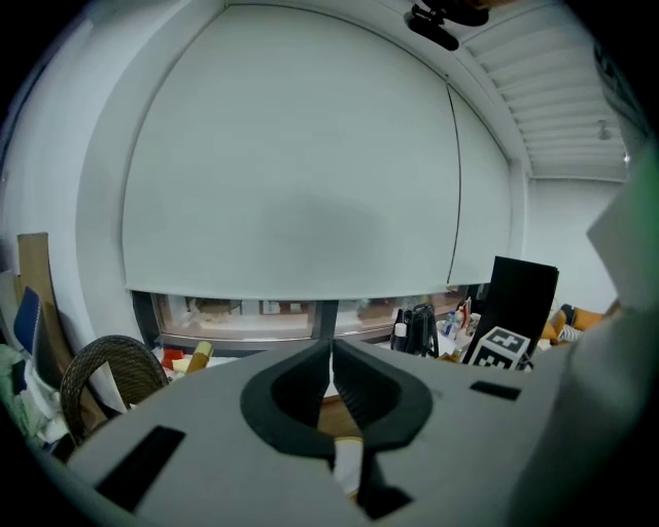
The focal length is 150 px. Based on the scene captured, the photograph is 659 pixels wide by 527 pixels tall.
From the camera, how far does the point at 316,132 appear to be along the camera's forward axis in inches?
19.41

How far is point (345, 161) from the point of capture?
551 mm

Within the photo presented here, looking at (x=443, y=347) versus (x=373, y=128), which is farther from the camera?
(x=443, y=347)

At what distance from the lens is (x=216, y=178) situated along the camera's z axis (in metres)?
0.421

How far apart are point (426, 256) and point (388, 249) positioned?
0.295 meters

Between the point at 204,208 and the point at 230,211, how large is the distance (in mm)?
94

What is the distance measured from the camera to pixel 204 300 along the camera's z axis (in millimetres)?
784

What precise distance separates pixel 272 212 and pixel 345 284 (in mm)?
403

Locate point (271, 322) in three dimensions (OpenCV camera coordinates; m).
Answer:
(-0.363, 0.374, 0.912)

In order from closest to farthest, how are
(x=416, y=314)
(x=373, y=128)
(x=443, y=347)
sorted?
(x=373, y=128) < (x=416, y=314) < (x=443, y=347)

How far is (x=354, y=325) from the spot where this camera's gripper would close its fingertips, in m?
1.002

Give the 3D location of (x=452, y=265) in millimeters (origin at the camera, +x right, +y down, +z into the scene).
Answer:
(851, 11, 909)

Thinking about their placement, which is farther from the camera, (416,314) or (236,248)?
(416,314)

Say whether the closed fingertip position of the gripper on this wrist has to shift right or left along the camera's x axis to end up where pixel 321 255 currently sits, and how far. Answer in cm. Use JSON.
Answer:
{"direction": "left", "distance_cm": 3.6}

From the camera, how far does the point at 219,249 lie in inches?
18.52

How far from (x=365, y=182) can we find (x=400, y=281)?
1.656ft

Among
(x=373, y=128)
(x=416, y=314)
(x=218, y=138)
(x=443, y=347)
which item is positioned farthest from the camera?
(x=443, y=347)

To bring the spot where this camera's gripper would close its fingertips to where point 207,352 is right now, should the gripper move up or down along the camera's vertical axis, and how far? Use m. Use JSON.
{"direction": "down", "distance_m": 0.103}

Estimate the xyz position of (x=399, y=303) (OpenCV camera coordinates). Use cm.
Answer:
(58.4, 33.2, 121.4)

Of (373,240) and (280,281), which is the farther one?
(373,240)

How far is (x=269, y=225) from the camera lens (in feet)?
1.678

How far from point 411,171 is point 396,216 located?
0.265m

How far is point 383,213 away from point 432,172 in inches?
18.34

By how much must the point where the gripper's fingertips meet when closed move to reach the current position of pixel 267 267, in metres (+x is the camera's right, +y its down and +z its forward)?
(-0.229, -0.040, 0.424)

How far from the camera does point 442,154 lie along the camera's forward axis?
724 millimetres

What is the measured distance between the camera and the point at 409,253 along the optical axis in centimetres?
74.2

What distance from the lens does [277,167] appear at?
18.89 inches
